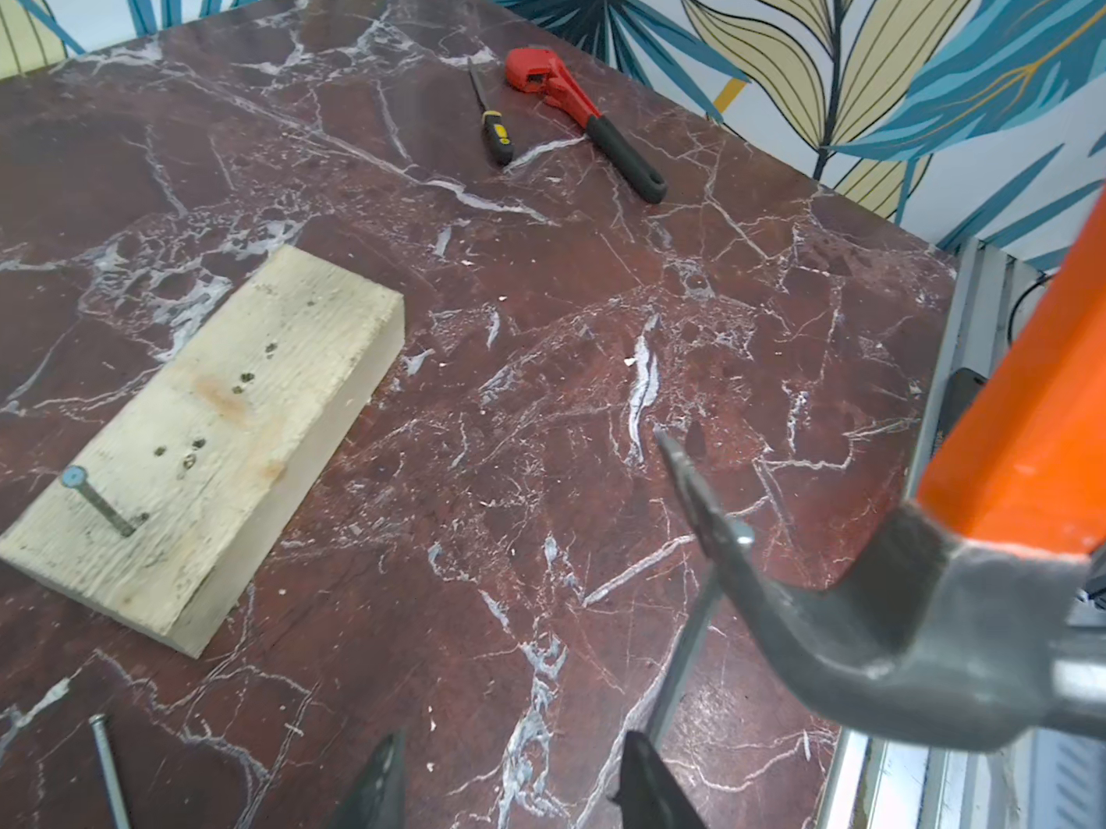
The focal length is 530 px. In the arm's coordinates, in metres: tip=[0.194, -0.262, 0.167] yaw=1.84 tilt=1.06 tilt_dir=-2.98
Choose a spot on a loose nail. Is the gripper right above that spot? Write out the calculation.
Loose nail: at (119, 806)
Where the gripper would land: (440, 794)
Error right in the picture ≈ -0.125 m
Error up in the picture ≈ -0.005 m
Picture right, in the arm's axes = (cos(yaw), sin(yaw)) = (cos(1.84), sin(1.84)) = (-0.266, 0.964)
Picture up, in the arm's axes = (-sin(yaw), cos(yaw)) = (-0.964, -0.266)
Move = error right * picture right + error up * picture up = -0.125 * (-0.266, 0.964) + (-0.005) * (-0.964, -0.266) = (0.038, -0.119) m
New position = tip + move = (0.194, -0.262) + (0.038, -0.119) = (0.232, -0.381) m
Distance to move = sqrt(0.038^2 + (-0.119)^2) = 0.125 m
Lined up (within 0.02 m)? 0.125 >= 0.02, so no
